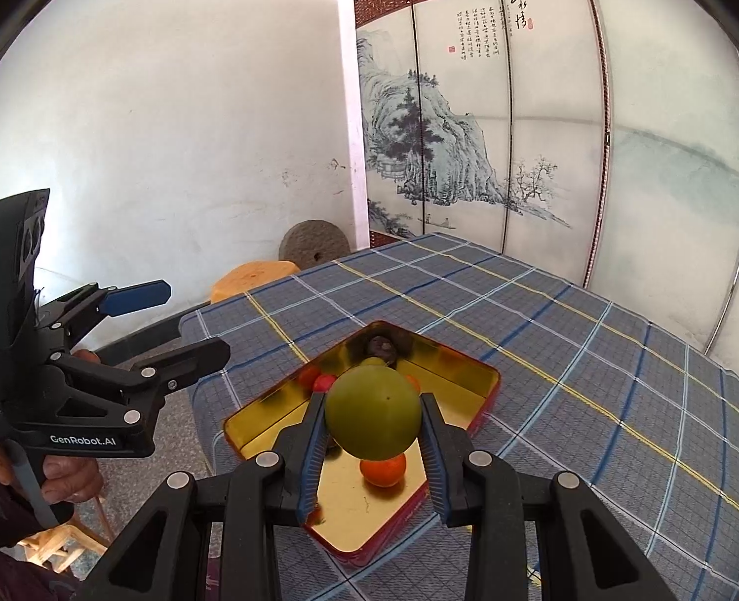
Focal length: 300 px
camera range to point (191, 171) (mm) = 1302
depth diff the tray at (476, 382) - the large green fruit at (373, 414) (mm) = 222
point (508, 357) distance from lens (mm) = 382
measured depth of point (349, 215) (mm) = 2016
